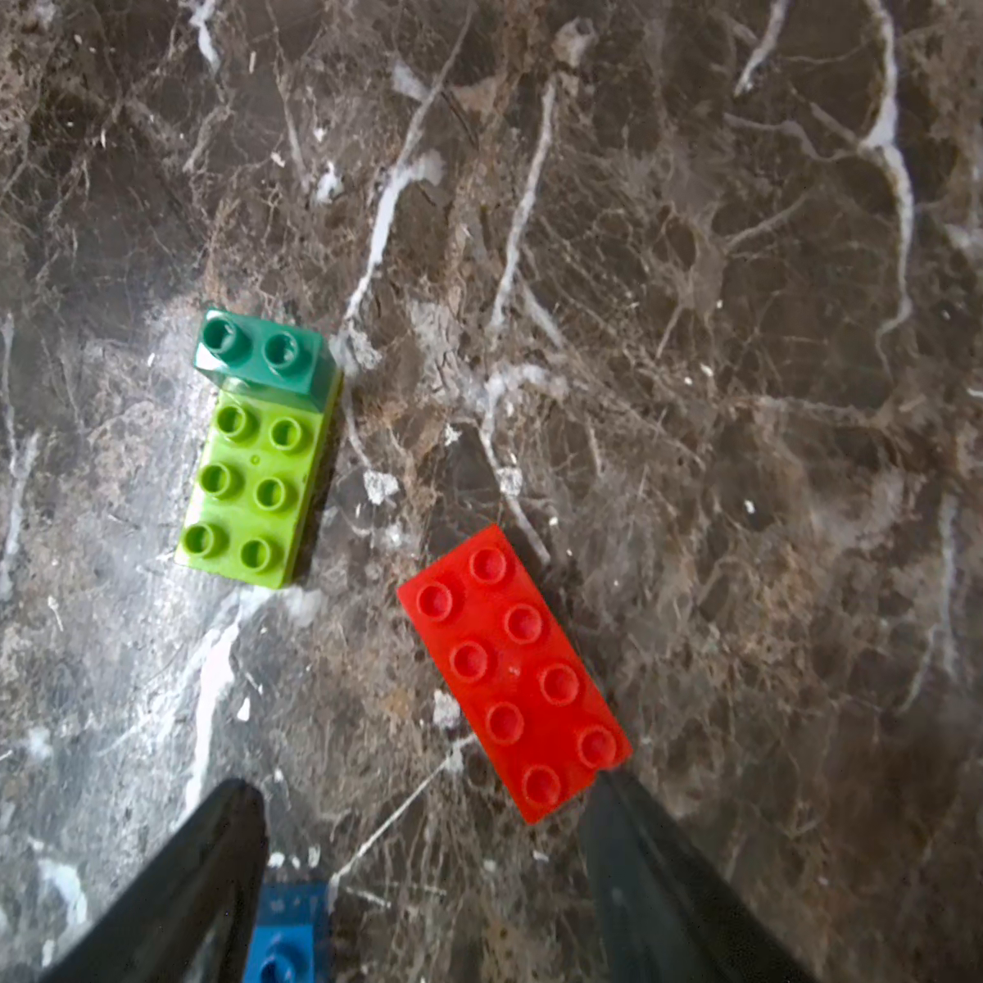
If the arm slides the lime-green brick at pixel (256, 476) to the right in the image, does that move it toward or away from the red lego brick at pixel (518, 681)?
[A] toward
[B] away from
[A] toward
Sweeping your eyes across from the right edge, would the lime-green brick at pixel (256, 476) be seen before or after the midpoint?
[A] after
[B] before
[A] after
